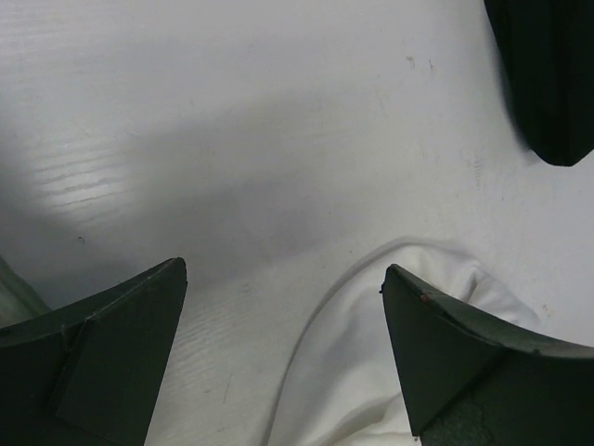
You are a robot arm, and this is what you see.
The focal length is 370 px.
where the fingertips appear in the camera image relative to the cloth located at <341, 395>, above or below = above
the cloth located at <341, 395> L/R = right
